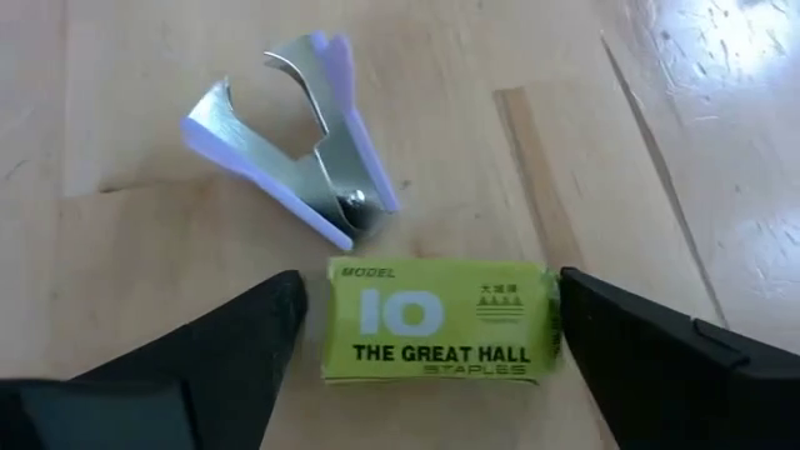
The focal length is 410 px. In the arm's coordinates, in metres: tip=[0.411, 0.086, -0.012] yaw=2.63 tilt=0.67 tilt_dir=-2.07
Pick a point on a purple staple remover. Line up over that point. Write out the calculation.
Purple staple remover: pixel (331, 186)
Spot straight below the gripper: (436, 292)
Gap right in the picture ~ -0.027 m
Gap up in the picture ~ 0.023 m
Picture right, in the arm's axes = (cos(yaw), sin(yaw)) = (cos(2.63), sin(2.63)) = (-0.872, 0.490)
Picture up, in the arm's axes = (-sin(yaw), cos(yaw)) = (-0.490, -0.872)
Move = gap right * picture right + gap up * picture up = -0.027 * (-0.872, 0.490) + 0.023 * (-0.490, -0.872) = (0.012, -0.033) m
Goal = tip + move = (0.411, 0.086) + (0.012, -0.033) = (0.423, 0.053) m
Distance to move = sqrt(0.012**2 + (-0.033)**2) = 0.035 m
Lined up already (within 0.02 m)? 0.035 >= 0.02, so no
